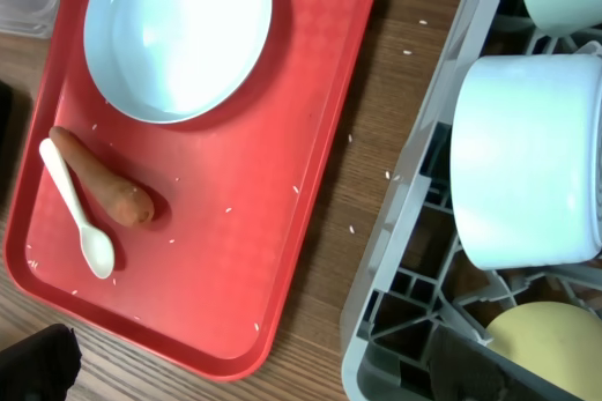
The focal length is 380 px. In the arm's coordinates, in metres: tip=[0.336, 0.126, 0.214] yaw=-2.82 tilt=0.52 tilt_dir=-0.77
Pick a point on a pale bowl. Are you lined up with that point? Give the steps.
Pale bowl: at (526, 162)
Going straight down, the gripper lands at: (319, 258)
Gap right in the image ≈ 0.097 m
Gap up in the image ≈ 0.057 m
Image right, in the arm's axes = (cos(yaw), sin(yaw)) = (cos(-2.82), sin(-2.82)) = (-0.949, -0.316)
Image up, in the arm's axes = (-sin(yaw), cos(yaw)) = (0.316, -0.949)
Move = gap right × image right + gap up × image up = 0.097 × (-0.949, -0.316) + 0.057 × (0.316, -0.949) = (-0.074, -0.085) m
New position = tip + move = (0.336, 0.126) + (-0.074, -0.085) = (0.262, 0.041) m
Distance to move = √((-0.074)² + (-0.085)²) = 0.113 m
Lined up (within 0.02 m)? 0.113 ≥ 0.02, so no
